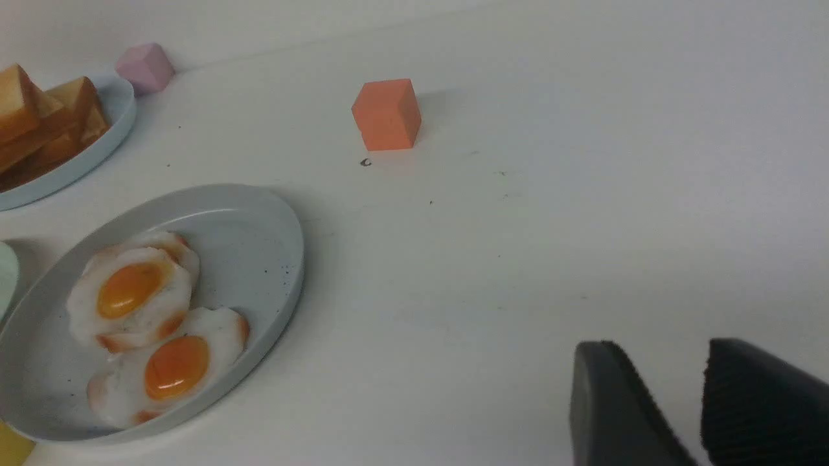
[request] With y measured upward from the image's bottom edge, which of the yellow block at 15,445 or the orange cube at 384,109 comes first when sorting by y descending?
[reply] The orange cube
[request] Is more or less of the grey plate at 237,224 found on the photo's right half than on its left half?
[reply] Less
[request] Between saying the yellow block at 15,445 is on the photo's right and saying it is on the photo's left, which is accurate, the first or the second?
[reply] The second
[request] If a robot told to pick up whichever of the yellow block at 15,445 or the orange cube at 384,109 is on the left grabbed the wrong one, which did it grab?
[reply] The orange cube
